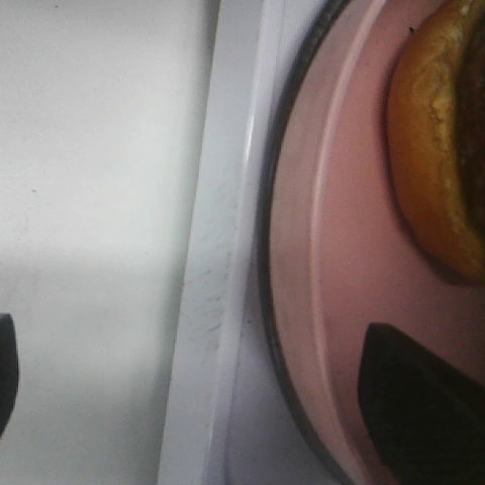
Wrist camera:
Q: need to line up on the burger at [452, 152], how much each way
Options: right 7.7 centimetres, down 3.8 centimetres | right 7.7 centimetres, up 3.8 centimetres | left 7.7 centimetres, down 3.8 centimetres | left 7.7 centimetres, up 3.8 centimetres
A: right 7.7 centimetres, up 3.8 centimetres
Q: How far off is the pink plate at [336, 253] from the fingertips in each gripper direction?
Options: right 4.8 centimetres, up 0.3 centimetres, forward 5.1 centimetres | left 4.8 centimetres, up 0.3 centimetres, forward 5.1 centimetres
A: right 4.8 centimetres, up 0.3 centimetres, forward 5.1 centimetres
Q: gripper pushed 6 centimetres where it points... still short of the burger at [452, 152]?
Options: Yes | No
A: No
